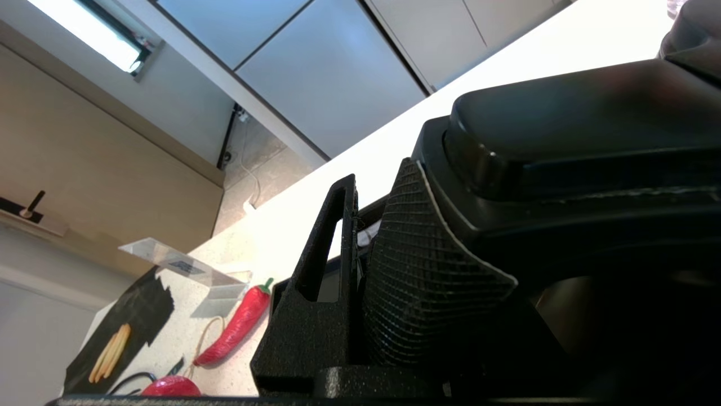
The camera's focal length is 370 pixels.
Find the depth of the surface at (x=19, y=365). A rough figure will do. 5 ft
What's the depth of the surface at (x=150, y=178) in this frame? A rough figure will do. 9 ft
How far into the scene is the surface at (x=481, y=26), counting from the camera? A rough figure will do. 5 ft
